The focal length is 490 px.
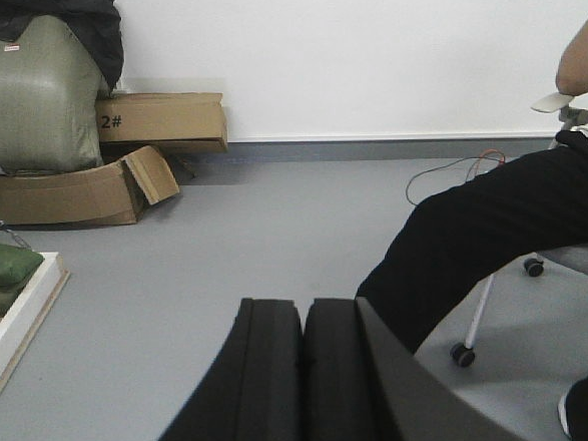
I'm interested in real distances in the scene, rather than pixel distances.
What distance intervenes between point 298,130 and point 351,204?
50.1 centimetres

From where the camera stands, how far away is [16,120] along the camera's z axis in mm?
1647

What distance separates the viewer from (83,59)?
5.962 ft

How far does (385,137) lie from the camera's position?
2294mm

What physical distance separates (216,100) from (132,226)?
59.7 centimetres

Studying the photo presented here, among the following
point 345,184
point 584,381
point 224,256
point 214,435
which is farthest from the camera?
point 345,184

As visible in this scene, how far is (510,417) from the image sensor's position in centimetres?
115.0

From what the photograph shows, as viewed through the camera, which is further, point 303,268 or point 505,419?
point 303,268

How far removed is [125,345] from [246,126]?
120.7 centimetres

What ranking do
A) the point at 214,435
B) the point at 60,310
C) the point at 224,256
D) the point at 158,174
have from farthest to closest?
the point at 158,174 → the point at 224,256 → the point at 60,310 → the point at 214,435

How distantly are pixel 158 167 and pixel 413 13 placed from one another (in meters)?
1.196

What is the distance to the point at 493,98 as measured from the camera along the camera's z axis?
2.203m

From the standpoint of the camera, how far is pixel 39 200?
69.85 inches

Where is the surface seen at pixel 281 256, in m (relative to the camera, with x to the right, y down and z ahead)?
(-0.041, 0.122, 1.700)

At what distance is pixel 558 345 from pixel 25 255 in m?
1.507

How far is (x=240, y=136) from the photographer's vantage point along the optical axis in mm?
2296

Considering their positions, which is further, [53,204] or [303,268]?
[53,204]

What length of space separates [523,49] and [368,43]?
2.157 feet

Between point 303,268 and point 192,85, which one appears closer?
point 303,268

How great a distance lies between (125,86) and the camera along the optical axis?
2.162 m

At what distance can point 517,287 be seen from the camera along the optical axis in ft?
5.067

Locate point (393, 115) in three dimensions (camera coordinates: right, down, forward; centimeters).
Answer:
(45.1, -47.6, 224.7)

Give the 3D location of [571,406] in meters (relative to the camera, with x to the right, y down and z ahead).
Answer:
(0.581, 0.389, 1.058)
